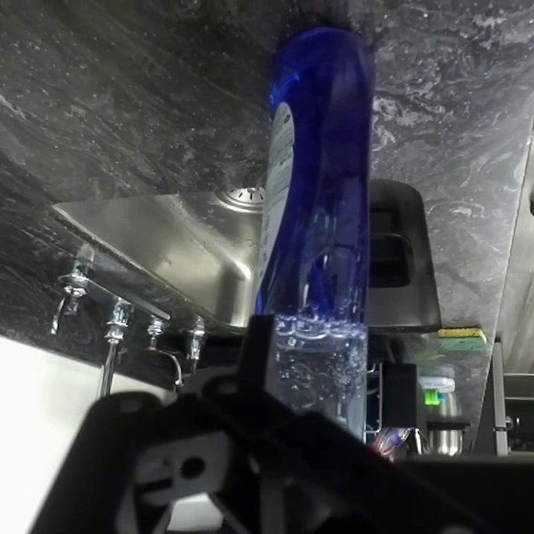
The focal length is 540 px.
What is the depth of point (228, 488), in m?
0.116
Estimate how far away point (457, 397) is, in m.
1.604
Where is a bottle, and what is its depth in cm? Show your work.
Pixel: (315, 217)
Endpoints: (262, 230), (368, 233)
Size in pixels = sqrt((368 - 262)^2 + (233 - 230)^2) = 106 px
Real size ≈ 5.5 cm
Depth = focal length * real size / size in pixels = 540 * 5.5 / 106 = 28.0 cm
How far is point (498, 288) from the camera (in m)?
0.707
